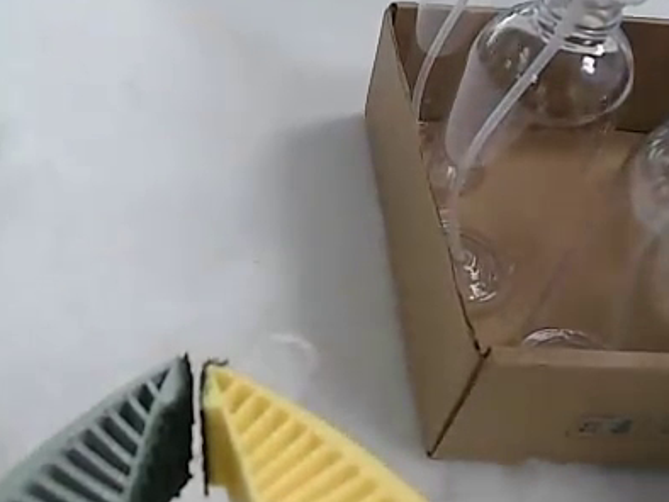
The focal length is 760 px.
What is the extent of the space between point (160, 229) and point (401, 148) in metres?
0.08

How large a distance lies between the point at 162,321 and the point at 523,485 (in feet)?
0.36

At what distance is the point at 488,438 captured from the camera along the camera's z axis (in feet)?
0.68

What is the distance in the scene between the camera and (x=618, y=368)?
0.18 meters

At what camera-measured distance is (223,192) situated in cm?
26.9

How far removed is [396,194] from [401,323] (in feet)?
0.14

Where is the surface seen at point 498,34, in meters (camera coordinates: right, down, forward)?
(0.042, -0.056, 0.203)

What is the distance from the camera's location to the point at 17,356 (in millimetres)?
213

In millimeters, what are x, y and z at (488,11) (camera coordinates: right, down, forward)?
(44, -69, 223)

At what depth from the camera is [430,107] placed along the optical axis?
25.3 cm

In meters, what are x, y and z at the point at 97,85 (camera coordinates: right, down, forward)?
(-0.094, -0.066, 0.296)

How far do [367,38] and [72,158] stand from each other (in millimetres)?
147

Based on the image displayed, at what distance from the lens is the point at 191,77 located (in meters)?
0.31

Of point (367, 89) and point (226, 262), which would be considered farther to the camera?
point (367, 89)

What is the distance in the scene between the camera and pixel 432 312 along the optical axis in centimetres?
20.8

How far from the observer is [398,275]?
24.7 cm

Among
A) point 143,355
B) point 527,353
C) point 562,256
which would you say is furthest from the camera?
point 562,256

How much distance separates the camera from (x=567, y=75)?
0.19m

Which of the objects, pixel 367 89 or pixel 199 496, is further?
pixel 367 89

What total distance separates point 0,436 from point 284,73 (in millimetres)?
186

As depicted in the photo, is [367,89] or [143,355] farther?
[367,89]

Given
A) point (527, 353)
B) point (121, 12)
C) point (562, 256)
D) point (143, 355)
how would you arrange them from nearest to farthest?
point (527, 353) < point (143, 355) < point (562, 256) < point (121, 12)

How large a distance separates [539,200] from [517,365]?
121 mm
